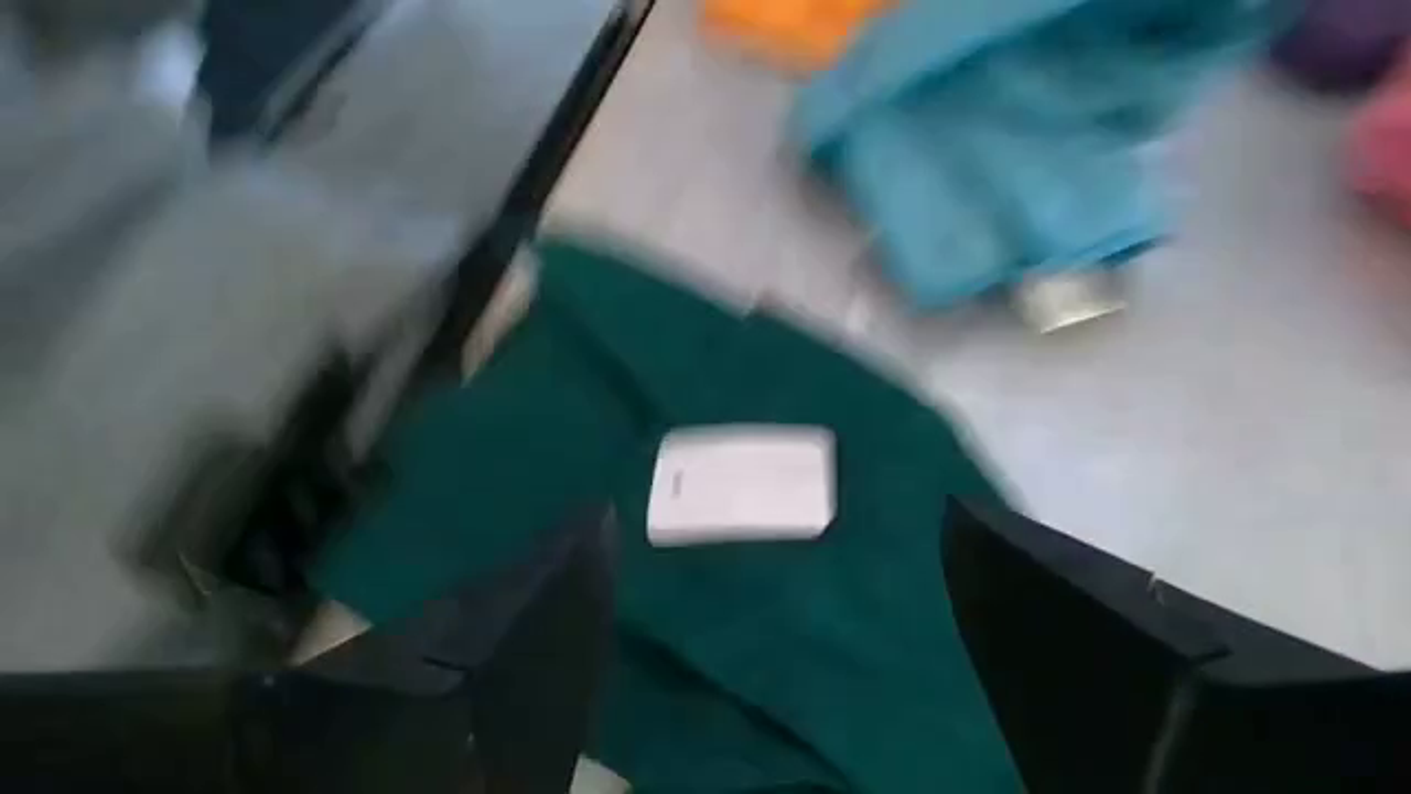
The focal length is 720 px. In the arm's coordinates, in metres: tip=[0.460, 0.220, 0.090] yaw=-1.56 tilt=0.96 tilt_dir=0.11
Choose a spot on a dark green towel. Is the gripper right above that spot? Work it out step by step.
Dark green towel: at (796, 684)
Going straight down, the gripper lands at: (804, 640)
Error right in the image ≈ -0.002 m
Error up in the image ≈ -0.010 m
Image right, in the arm's axes = (cos(yaw), sin(yaw)) = (cos(-1.56), sin(-1.56)) = (0.011, -1.000)
Image up, in the arm's axes = (-sin(yaw), cos(yaw)) = (1.000, 0.011)
Move = error right · image right + error up · image up = -0.002 · (0.011, -1.000) + (-0.010) · (1.000, 0.011) = (-0.010, 0.002) m
New position = tip + move = (0.460, 0.220) + (-0.010, 0.002) = (0.450, 0.222) m
Distance to move = √((-0.010)² + 0.002²) = 0.010 m
Lined up (within 0.02 m)? 0.010 < 0.02, so yes
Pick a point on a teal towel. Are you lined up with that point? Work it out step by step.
Teal towel: at (977, 120)
Going straight down, the gripper lands at: (804, 640)
Error right in the image ≈ 0.066 m
Error up in the image ≈ 0.155 m
Image right, in the arm's axes = (cos(yaw), sin(yaw)) = (cos(-1.56), sin(-1.56)) = (0.011, -1.000)
Image up, in the arm's axes = (-sin(yaw), cos(yaw)) = (1.000, 0.011)
Move = error right · image right + error up · image up = 0.066 · (0.011, -1.000) + 0.155 · (1.000, 0.011) = (0.156, -0.064) m
New position = tip + move = (0.460, 0.220) + (0.156, -0.064) = (0.616, 0.156) m
Distance to move = √(0.156² + (-0.064)²) = 0.169 m
Lined up (within 0.02 m)? 0.169 ≥ 0.02, so no
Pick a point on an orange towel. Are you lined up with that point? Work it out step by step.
Orange towel: at (801, 34)
Going straight down, the gripper lands at: (804, 640)
Error right in the image ≈ 0.016 m
Error up in the image ≈ 0.266 m
Image right, in the arm's axes = (cos(yaw), sin(yaw)) = (cos(-1.56), sin(-1.56)) = (0.011, -1.000)
Image up, in the arm's axes = (-sin(yaw), cos(yaw)) = (1.000, 0.011)
Move = error right · image right + error up · image up = 0.016 · (0.011, -1.000) + 0.266 · (1.000, 0.011) = (0.266, -0.013) m
New position = tip + move = (0.460, 0.220) + (0.266, -0.013) = (0.726, 0.207) m
Distance to move = √(0.266² + (-0.013)²) = 0.266 m
Lined up (within 0.02 m)? 0.266 ≥ 0.02, so no
